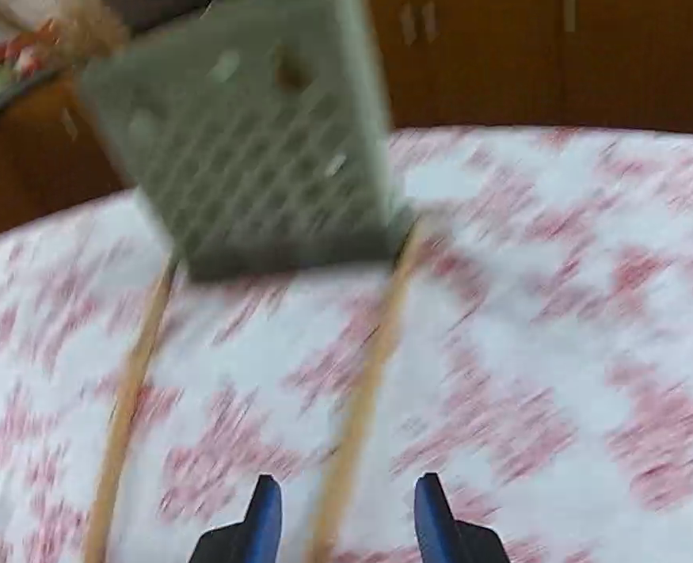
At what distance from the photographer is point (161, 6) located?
1478mm

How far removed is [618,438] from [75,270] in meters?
0.36

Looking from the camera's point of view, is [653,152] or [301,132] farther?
[653,152]

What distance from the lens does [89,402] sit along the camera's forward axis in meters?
0.22

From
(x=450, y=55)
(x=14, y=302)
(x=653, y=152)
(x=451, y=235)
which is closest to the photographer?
(x=451, y=235)

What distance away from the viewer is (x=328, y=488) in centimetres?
15.9

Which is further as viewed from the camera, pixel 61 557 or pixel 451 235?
pixel 451 235

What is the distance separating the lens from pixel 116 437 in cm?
19.8

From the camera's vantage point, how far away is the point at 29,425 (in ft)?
0.72

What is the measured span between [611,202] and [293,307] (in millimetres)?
193

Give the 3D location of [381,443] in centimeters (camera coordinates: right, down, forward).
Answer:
(1.3, 5.8, 16.9)

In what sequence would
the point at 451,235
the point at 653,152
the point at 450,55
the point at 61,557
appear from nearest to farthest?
the point at 61,557 → the point at 451,235 → the point at 653,152 → the point at 450,55

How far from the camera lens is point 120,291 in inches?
11.46

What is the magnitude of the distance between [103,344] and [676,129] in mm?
1596

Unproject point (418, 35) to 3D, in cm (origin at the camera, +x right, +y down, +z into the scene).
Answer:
(18.9, -67.8, 119.6)

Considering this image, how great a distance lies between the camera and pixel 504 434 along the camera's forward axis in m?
0.16

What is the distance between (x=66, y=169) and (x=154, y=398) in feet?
5.58

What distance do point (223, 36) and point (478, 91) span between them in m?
1.27

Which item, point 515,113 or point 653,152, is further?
point 515,113

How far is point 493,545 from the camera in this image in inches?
3.24

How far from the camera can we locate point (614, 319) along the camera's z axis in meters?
0.19

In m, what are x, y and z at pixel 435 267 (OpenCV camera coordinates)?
(0.044, -0.008, 0.239)

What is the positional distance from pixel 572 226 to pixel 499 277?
0.06 metres
